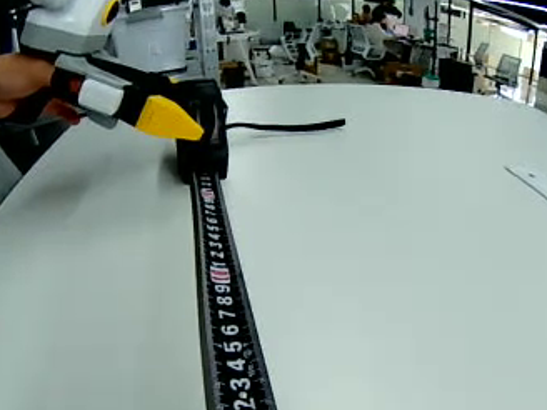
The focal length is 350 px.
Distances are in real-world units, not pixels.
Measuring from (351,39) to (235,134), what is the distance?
513.7 cm

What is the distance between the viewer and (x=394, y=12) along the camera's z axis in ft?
16.176

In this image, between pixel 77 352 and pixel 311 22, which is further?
pixel 311 22

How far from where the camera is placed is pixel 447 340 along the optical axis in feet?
0.502

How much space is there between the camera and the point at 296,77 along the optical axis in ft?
14.401

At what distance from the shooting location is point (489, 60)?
188.28 inches

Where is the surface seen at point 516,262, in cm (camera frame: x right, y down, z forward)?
(17.3, 3.2, 20.6)

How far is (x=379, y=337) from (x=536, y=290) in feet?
0.410

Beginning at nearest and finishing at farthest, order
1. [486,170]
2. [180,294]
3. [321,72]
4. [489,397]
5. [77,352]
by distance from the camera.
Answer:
[489,397] → [77,352] → [180,294] → [486,170] → [321,72]

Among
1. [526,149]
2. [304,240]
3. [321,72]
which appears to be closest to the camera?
[304,240]

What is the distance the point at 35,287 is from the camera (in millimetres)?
191

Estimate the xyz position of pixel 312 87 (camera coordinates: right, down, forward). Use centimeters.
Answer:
(7.9, -23.8, 68.0)

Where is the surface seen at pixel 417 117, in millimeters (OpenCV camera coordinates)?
(223, -144, 510)

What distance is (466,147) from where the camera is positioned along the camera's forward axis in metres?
0.404

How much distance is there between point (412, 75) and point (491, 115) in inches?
158.01

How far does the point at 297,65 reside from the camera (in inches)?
175.61

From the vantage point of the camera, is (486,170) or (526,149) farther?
(526,149)

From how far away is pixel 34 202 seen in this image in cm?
30.3

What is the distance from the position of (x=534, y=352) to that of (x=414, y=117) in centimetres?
43.4

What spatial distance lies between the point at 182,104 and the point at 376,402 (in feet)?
0.869

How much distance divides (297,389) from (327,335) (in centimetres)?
3.3

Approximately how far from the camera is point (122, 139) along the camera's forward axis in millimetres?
445

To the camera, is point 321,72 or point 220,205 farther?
point 321,72
